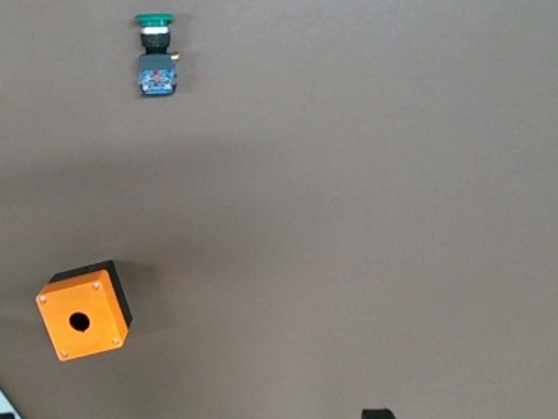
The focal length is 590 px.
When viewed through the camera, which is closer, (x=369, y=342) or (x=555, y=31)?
(x=555, y=31)

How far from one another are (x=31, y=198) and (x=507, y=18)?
52.9cm

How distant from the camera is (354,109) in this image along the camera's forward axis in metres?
0.616

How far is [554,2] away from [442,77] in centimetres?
12.8

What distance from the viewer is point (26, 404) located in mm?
684

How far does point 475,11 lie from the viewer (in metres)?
0.598

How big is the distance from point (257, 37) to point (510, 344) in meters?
0.451

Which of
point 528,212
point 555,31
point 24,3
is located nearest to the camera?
point 24,3

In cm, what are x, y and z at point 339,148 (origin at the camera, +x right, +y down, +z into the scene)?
(6.3, -6.4, 62.6)

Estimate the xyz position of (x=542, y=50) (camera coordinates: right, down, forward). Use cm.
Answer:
(26.5, -16.1, 61.2)

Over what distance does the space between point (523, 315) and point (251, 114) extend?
386mm

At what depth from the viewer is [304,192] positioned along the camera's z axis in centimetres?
63.7

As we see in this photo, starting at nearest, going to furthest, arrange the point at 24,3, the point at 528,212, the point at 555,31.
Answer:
the point at 24,3 < the point at 555,31 < the point at 528,212

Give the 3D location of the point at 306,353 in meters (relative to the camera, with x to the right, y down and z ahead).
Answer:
(0.031, 0.167, 0.688)

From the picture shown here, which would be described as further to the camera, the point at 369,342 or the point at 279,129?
the point at 369,342

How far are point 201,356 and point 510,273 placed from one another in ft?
1.189

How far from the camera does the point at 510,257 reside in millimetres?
671

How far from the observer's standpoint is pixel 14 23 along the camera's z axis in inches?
22.45

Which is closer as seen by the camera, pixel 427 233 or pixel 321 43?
pixel 321 43

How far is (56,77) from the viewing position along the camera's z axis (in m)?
0.587

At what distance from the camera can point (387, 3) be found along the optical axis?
591mm

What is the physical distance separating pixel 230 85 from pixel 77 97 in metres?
0.160

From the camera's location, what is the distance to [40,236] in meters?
0.630
